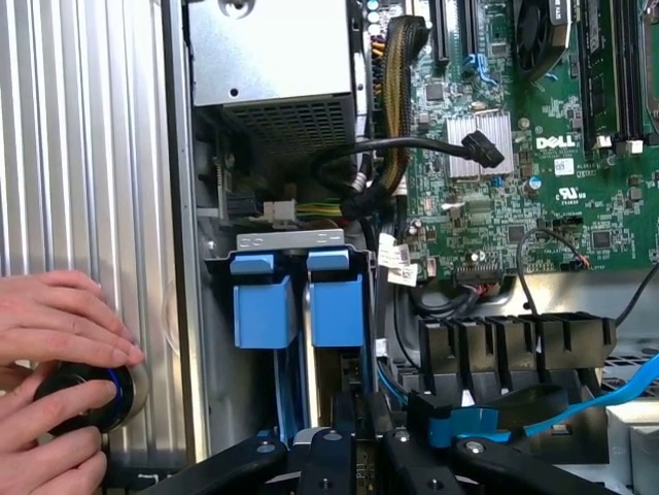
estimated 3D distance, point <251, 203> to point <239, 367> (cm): 8.7
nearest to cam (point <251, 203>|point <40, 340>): point <251, 203>
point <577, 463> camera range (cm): 21.1
